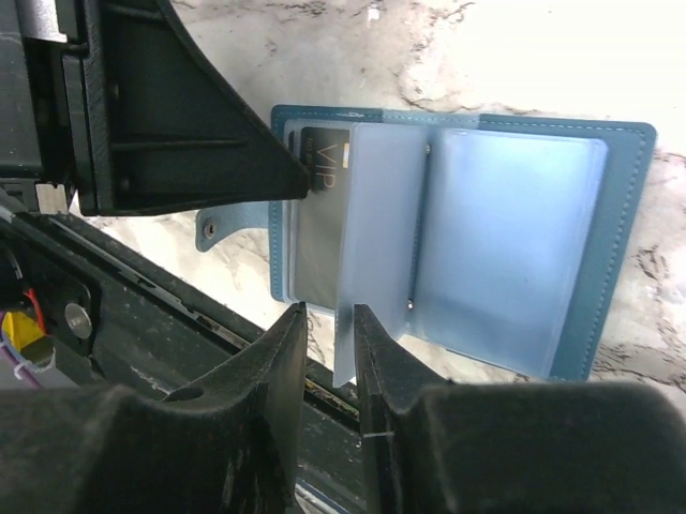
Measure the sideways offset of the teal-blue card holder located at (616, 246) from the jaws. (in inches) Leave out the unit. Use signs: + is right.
4.0
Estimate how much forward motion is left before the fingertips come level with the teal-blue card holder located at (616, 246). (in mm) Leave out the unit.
17
